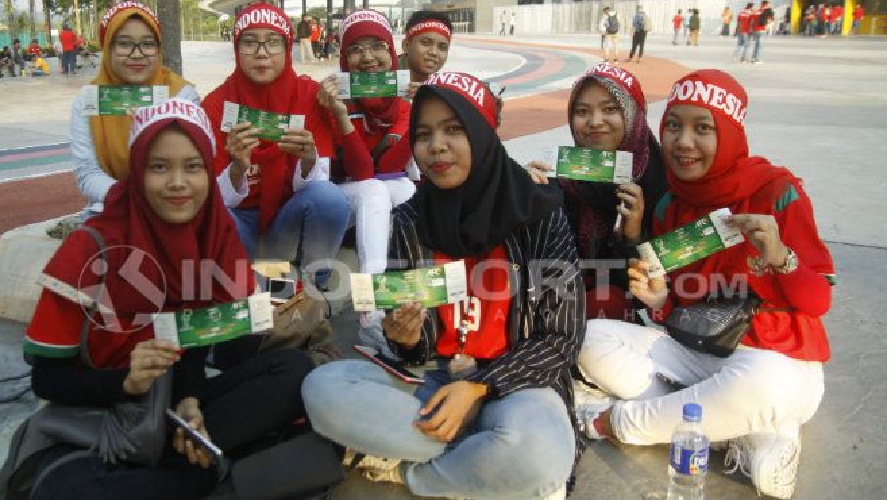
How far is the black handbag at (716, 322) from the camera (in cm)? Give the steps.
Edge pixels: (661, 324), (754, 315)
Actual span ~ 34.3 cm
Apparent span = sqrt((754 - 661)**2 + (324 - 315)**2) = 93 px
Focal length ~ 700 px
Depth = focal length * actual span / apparent span = 700 * 34.3 / 93 = 258.2 cm
